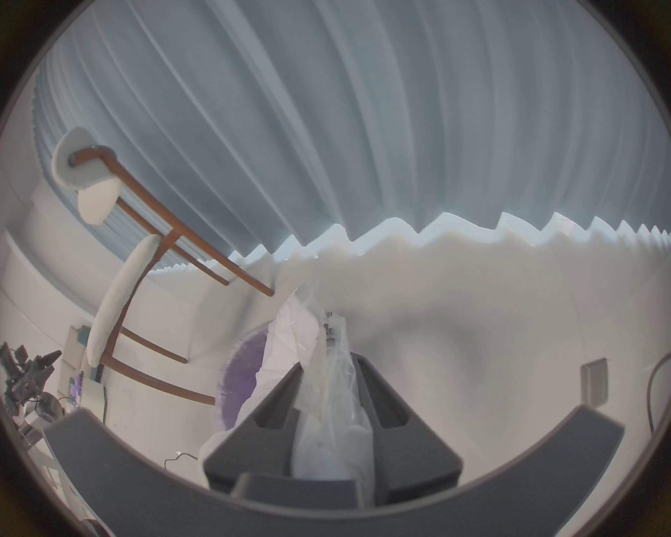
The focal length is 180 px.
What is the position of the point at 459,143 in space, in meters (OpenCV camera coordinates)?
(0.301, -0.304, 0.326)

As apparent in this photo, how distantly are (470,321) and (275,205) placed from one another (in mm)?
630

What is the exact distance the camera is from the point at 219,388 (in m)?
0.241

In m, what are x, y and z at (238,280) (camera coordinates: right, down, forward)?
(-0.462, 0.052, 0.806)

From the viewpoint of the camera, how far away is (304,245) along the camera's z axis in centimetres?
68.5

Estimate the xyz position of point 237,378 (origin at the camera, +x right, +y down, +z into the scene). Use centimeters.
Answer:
(-16.9, 18.7, 26.0)

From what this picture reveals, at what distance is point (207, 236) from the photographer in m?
0.792

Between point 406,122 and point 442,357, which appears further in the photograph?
point 442,357

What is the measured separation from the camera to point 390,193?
0.510 m

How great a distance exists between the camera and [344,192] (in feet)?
1.544

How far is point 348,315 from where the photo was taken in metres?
0.501

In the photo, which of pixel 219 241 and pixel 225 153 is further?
pixel 219 241

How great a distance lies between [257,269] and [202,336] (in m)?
0.415

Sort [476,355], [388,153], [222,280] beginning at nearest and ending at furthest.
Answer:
[476,355]
[388,153]
[222,280]

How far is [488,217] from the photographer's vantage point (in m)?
0.407

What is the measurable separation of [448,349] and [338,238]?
0.526 metres

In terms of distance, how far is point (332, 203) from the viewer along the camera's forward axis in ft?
1.622

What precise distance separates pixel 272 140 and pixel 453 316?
0.654 metres

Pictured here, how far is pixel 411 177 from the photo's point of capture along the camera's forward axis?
15.35 inches

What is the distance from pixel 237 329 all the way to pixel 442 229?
32.66 inches

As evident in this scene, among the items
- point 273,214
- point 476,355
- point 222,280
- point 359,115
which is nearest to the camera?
point 476,355

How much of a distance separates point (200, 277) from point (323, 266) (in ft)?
2.952

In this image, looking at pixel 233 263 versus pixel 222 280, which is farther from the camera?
pixel 222 280
